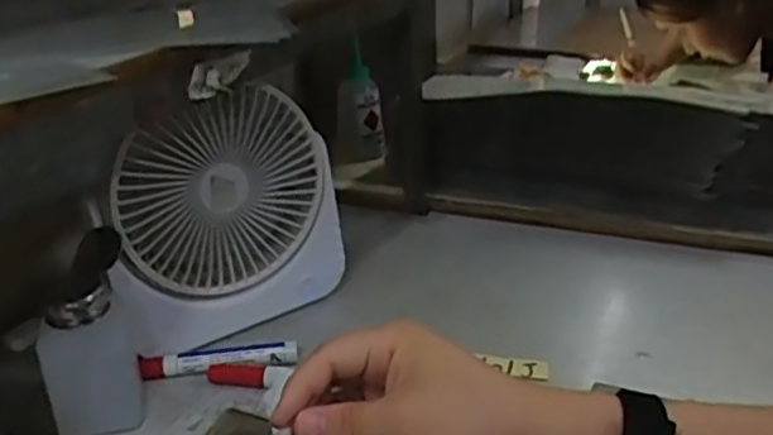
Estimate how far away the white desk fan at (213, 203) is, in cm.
57.1
